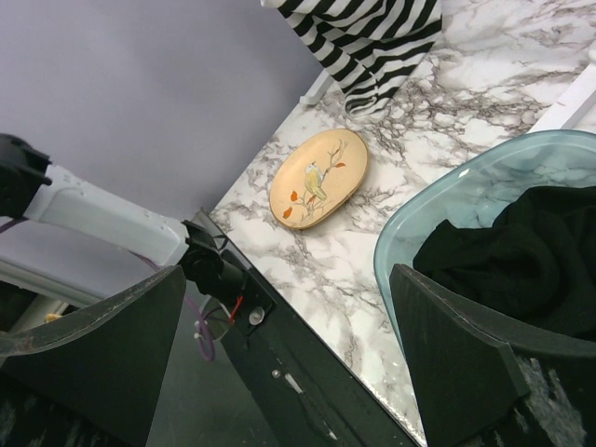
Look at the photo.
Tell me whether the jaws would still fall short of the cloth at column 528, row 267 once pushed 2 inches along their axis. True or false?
True.
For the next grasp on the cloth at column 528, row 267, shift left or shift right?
Right, judging by the image.
